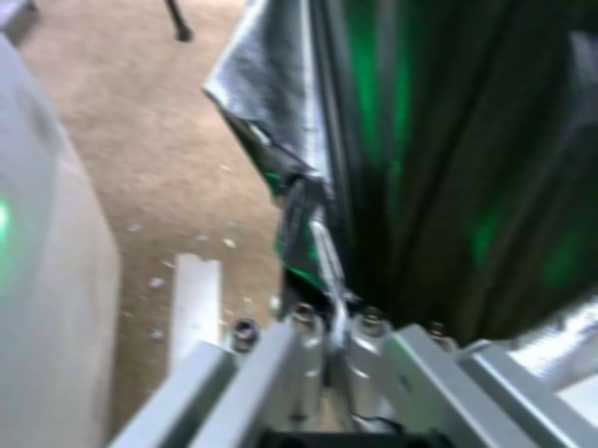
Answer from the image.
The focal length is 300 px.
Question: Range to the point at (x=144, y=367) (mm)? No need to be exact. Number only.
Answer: 315

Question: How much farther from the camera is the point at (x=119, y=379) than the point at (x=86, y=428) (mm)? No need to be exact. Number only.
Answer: 84

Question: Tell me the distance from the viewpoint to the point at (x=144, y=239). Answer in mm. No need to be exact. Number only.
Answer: 397

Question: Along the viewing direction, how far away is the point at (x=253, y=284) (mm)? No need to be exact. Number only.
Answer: 373

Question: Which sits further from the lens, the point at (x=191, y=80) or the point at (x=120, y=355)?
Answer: point at (x=191, y=80)

